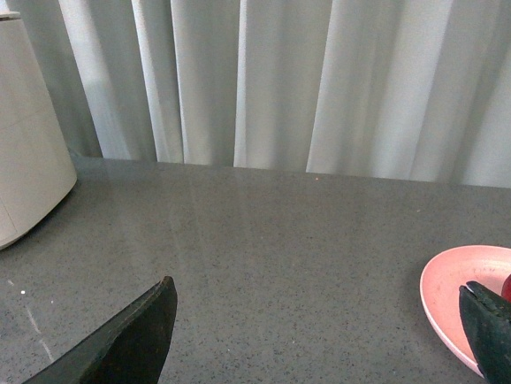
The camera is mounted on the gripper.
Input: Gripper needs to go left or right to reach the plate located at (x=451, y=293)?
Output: Right, as far as I can tell.
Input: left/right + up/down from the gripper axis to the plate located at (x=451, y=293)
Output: It's 200 millimeters right and 227 millimeters down.
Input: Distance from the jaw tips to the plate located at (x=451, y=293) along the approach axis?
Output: 250 millimeters more.
